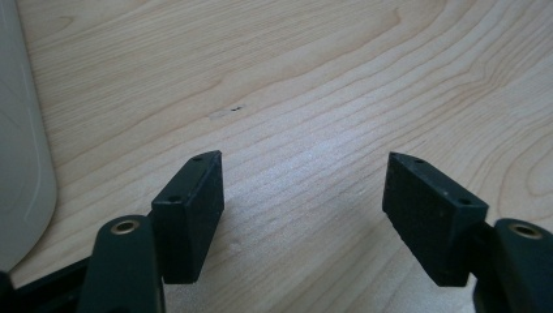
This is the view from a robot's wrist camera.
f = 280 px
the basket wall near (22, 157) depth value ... 3.5 in.
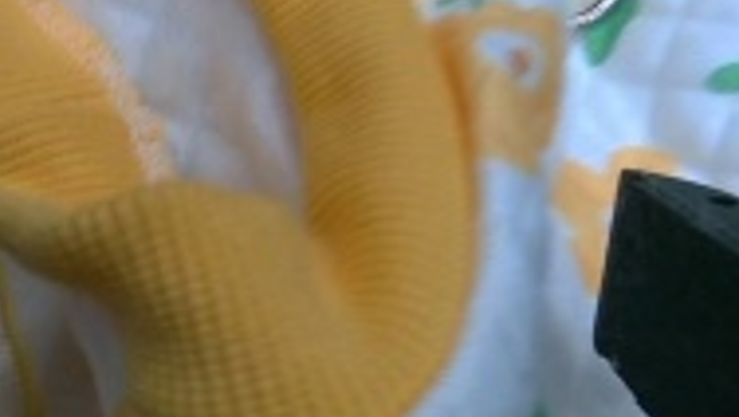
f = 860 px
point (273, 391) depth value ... 3.0 in.
